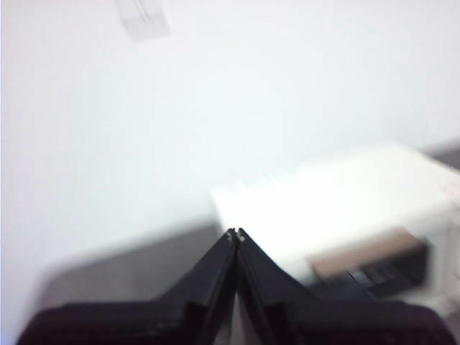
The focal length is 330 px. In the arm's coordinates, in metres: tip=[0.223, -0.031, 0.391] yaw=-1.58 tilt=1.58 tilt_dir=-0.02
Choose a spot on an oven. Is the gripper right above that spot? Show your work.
Oven: pixel (338, 215)
Spot straight below the gripper: below the image
Offset right in the image ≈ 0.112 m
Offset up in the image ≈ 0.292 m
Image right, in the arm's axes = (cos(yaw), sin(yaw)) = (cos(-1.58), sin(-1.58)) = (-0.009, -1.000)
Image up, in the arm's axes = (-sin(yaw), cos(yaw)) = (1.000, -0.009)
Move = offset right * image right + offset up * image up = 0.112 * (-0.009, -1.000) + 0.292 * (1.000, -0.009) = (0.291, -0.115) m
Target = tip + move = (0.223, -0.031) + (0.291, -0.115) = (0.514, -0.146) m
Length of the move = sqrt(0.291^2 + (-0.115)^2) = 0.313 m
Lined up (within 0.02 m)? 0.313 >= 0.02, so no
